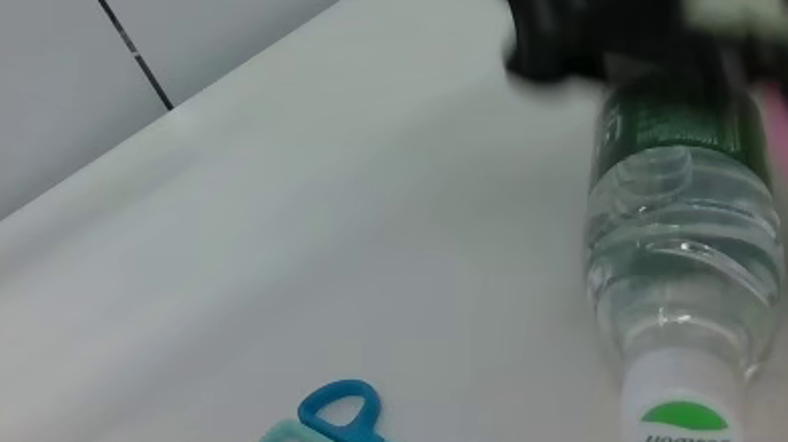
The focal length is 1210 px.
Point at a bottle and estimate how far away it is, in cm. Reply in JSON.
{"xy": [684, 226], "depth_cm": 35.3}
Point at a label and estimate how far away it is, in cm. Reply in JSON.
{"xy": [648, 113], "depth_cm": 40.4}
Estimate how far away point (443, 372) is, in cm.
44.0
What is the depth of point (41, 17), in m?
0.823
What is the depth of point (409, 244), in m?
0.532
